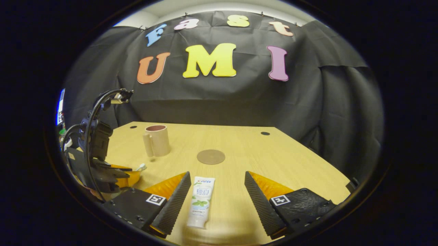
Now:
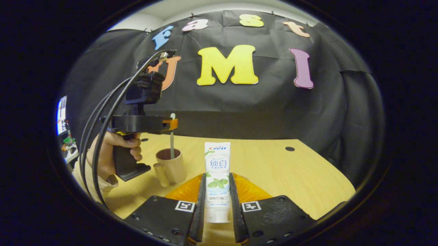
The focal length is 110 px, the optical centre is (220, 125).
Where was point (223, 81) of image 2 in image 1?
[205, 74]
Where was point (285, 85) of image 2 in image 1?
[260, 78]
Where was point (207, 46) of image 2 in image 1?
[194, 44]
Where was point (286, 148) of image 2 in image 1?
[261, 133]
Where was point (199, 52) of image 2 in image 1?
[186, 49]
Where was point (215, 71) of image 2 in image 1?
[199, 66]
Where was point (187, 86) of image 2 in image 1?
[174, 78]
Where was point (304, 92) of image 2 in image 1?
[280, 84]
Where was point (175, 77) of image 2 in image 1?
[164, 70]
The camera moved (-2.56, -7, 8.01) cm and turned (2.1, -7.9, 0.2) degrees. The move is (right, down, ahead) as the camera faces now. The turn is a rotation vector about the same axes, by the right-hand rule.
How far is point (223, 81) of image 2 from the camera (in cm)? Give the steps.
In image 1: (205, 74)
Lens distortion: too large to triangulate
Depth by eye ≈ 57.8 cm
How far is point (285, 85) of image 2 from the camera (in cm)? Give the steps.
In image 1: (260, 78)
Lens distortion: too large to triangulate
Depth by eye ≈ 48.7 cm
